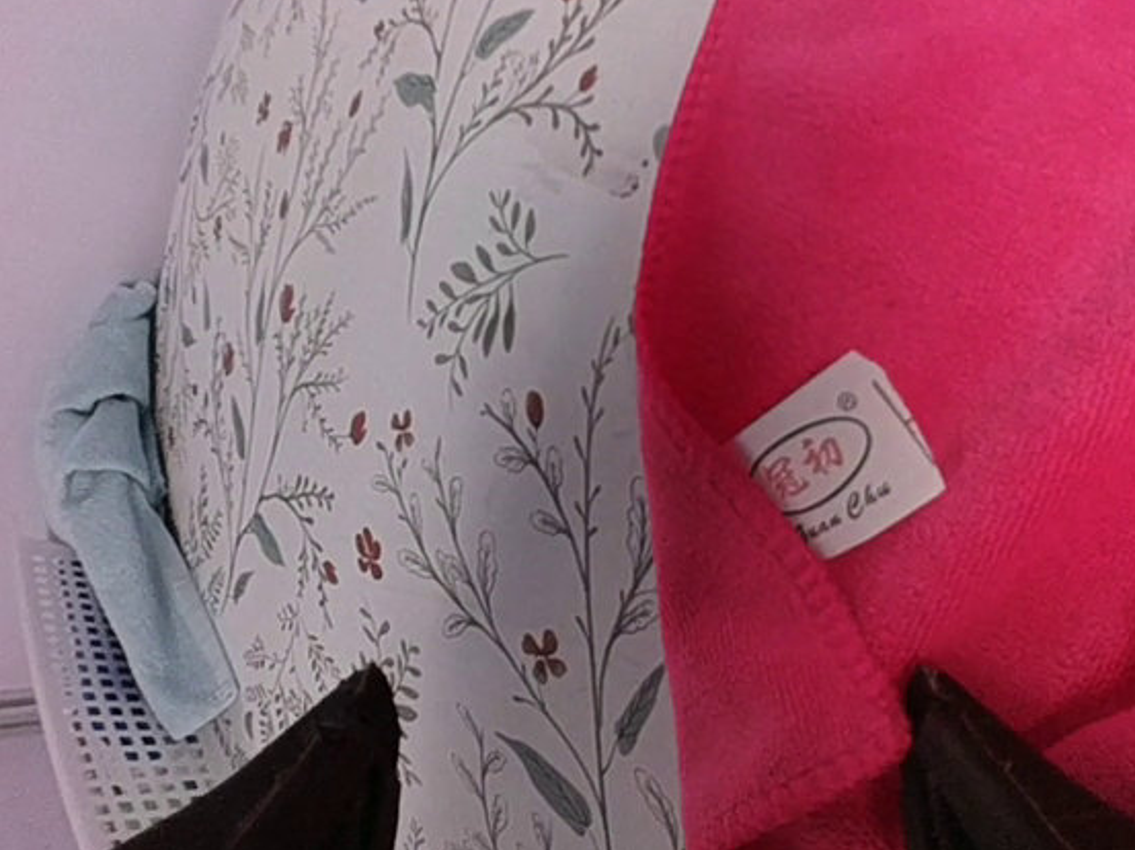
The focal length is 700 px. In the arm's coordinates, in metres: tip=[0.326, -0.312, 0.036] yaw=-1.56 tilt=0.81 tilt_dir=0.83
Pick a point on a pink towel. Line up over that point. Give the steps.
Pink towel: pixel (992, 138)
Spot straight below the gripper: (713, 678)
Error right in the picture ≈ 0.045 m
Error up in the picture ≈ 0.085 m
Picture right, in the arm's axes = (cos(yaw), sin(yaw)) = (cos(-1.56), sin(-1.56)) = (0.011, -1.000)
Picture up, in the arm's axes = (-sin(yaw), cos(yaw)) = (1.000, 0.011)
Move = error right · picture right + error up · picture up = 0.045 · (0.011, -1.000) + 0.085 · (1.000, 0.011) = (0.085, -0.044) m
Target = tip + move = (0.326, -0.312) + (0.085, -0.044) = (0.411, -0.356) m
Length of the move = √(0.085² + (-0.044)²) = 0.096 m
Lined up before moving (within 0.02 m)? 0.096 ≥ 0.02, so no
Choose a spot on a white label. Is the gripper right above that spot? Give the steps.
White label: pixel (842, 460)
Spot straight below the gripper: (713, 678)
Error right in the picture ≈ 0.018 m
Error up in the picture ≈ 0.037 m
Picture right, in the arm's axes = (cos(yaw), sin(yaw)) = (cos(-1.56), sin(-1.56)) = (0.011, -1.000)
Picture up, in the arm's axes = (-sin(yaw), cos(yaw)) = (1.000, 0.011)
Move = error right · picture right + error up · picture up = 0.018 · (0.011, -1.000) + 0.037 · (1.000, 0.011) = (0.037, -0.018) m
Target = tip + move = (0.326, -0.312) + (0.037, -0.018) = (0.363, -0.330) m
Length of the move = √(0.037² + (-0.018)²) = 0.041 m
Lined up (within 0.02 m)? 0.041 ≥ 0.02, so no
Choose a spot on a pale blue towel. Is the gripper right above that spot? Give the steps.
Pale blue towel: pixel (99, 450)
Spot straight below the gripper: (713, 678)
Error right in the picture ≈ -0.384 m
Error up in the picture ≈ 0.016 m
Picture right, in the arm's axes = (cos(yaw), sin(yaw)) = (cos(-1.56), sin(-1.56)) = (0.011, -1.000)
Picture up, in the arm's axes = (-sin(yaw), cos(yaw)) = (1.000, 0.011)
Move = error right · picture right + error up · picture up = -0.384 · (0.011, -1.000) + 0.016 · (1.000, 0.011) = (0.012, 0.384) m
Target = tip + move = (0.326, -0.312) + (0.012, 0.384) = (0.338, 0.072) m
Length of the move = √(0.012² + 0.384²) = 0.384 m
Lined up (within 0.02 m)? 0.384 ≥ 0.02, so no
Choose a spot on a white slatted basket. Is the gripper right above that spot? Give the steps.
White slatted basket: pixel (126, 775)
Spot straight below the gripper: (713, 678)
Error right in the picture ≈ -0.309 m
Error up in the picture ≈ -0.148 m
Picture right, in the arm's axes = (cos(yaw), sin(yaw)) = (cos(-1.56), sin(-1.56)) = (0.011, -1.000)
Picture up, in the arm's axes = (-sin(yaw), cos(yaw)) = (1.000, 0.011)
Move = error right · picture right + error up · picture up = -0.309 · (0.011, -1.000) + (-0.148) · (1.000, 0.011) = (-0.151, 0.307) m
Target = tip + move = (0.326, -0.312) + (-0.151, 0.307) = (0.175, -0.005) m
Length of the move = √((-0.151)² + 0.307²) = 0.342 m
Lined up (within 0.02 m)? 0.342 ≥ 0.02, so no
